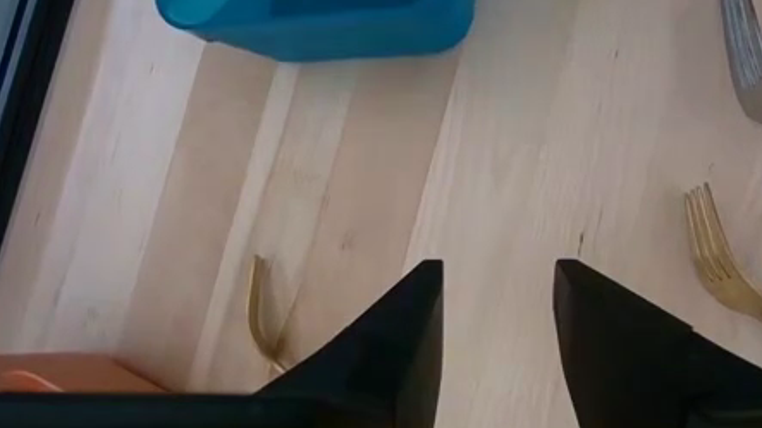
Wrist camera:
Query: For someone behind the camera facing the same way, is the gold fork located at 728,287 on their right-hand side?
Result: yes
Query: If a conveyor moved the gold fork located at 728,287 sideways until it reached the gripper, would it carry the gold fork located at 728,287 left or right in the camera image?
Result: left
